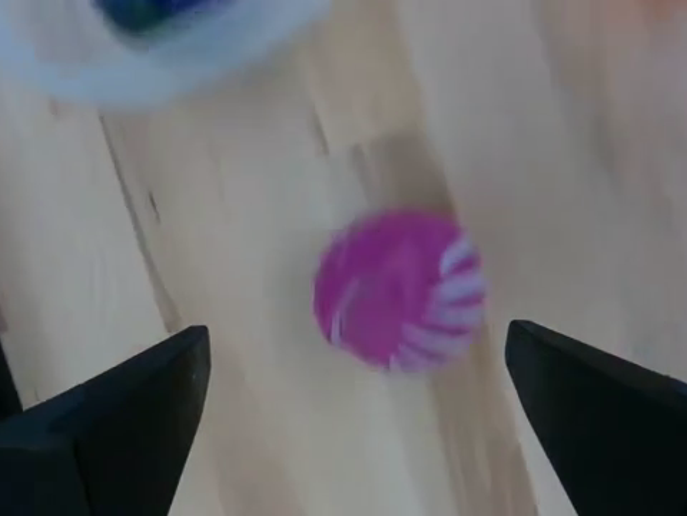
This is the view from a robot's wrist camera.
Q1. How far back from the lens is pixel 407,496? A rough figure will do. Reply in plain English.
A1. 187 mm or so.

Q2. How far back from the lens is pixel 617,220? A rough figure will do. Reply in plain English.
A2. 162 mm or so.

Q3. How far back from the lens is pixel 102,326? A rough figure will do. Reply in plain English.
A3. 206 mm or so.

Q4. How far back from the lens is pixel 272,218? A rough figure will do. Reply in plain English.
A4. 185 mm or so.

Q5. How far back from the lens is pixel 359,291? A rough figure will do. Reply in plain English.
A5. 137 mm or so.

